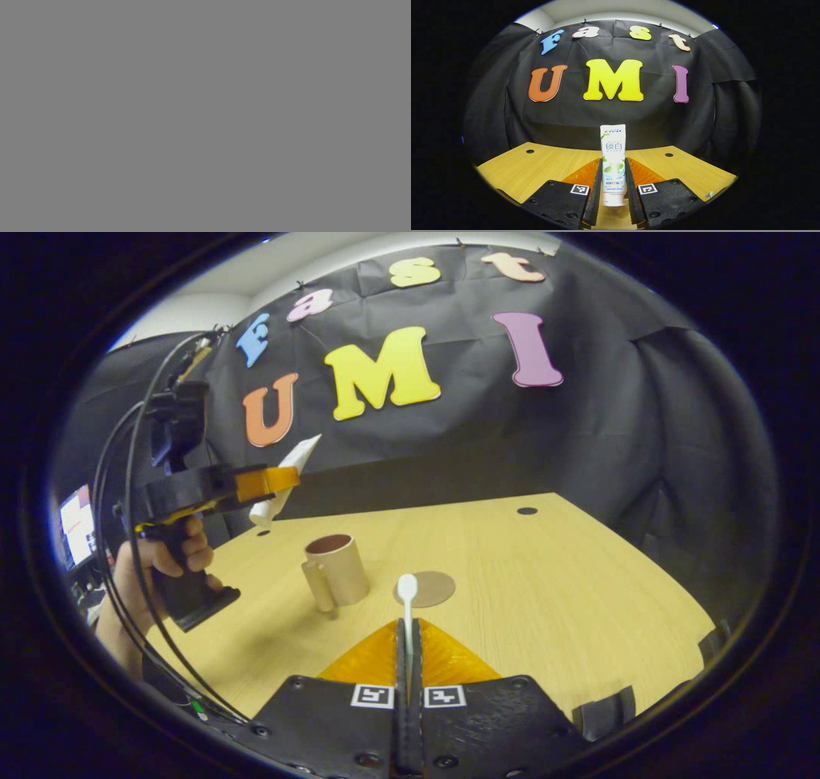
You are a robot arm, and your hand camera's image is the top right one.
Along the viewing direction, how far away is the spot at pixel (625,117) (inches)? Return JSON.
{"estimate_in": 22.4}

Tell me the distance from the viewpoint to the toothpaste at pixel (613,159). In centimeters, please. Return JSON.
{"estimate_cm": 11.7}

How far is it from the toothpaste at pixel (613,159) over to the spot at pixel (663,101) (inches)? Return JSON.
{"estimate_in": 22.5}

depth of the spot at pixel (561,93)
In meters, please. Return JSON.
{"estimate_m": 0.525}

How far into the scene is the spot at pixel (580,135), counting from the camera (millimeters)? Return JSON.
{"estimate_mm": 555}

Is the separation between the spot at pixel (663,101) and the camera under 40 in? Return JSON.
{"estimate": true}

